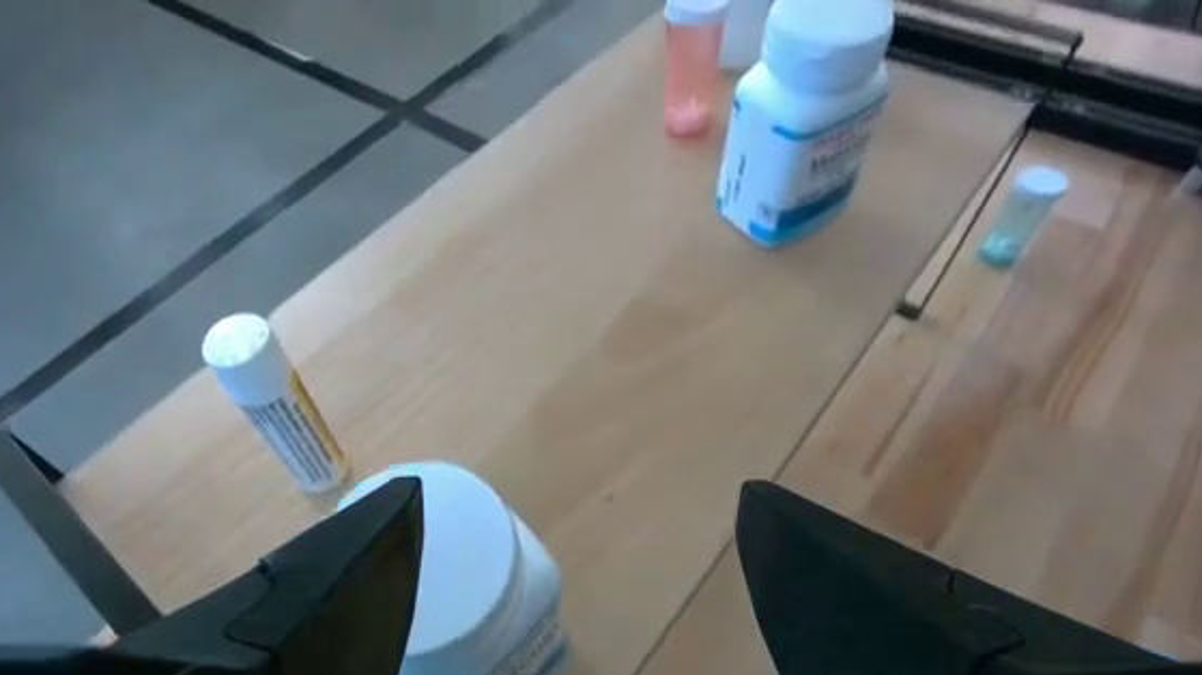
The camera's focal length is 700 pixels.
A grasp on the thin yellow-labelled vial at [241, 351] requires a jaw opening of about 1.6 centimetres.
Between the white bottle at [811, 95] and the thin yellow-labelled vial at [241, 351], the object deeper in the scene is the white bottle.
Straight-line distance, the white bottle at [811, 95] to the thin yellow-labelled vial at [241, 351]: 19.9 centimetres.
